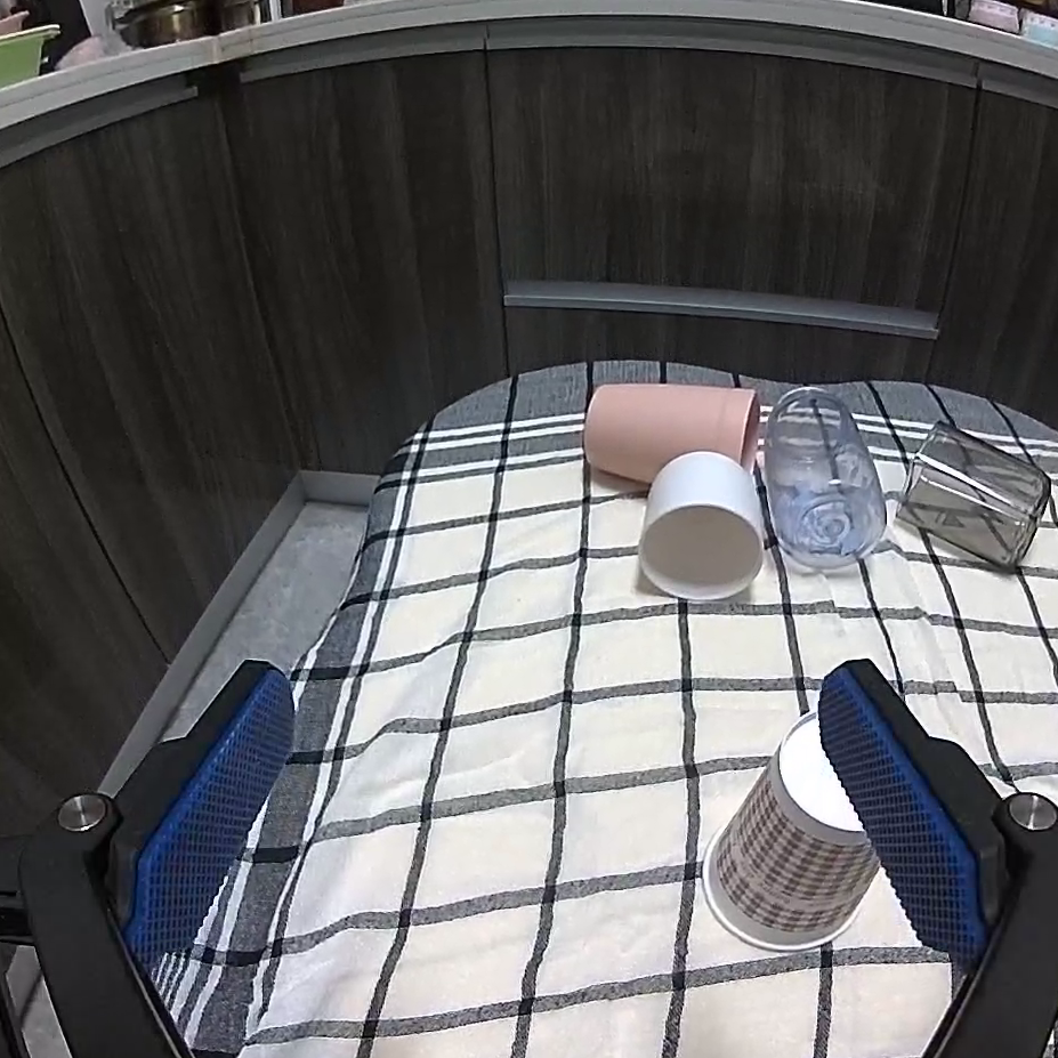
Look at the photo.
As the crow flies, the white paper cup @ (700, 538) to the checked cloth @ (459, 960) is 0.243 meters.
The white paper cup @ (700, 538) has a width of 0.064 meters.
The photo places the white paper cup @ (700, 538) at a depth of 0.372 meters.
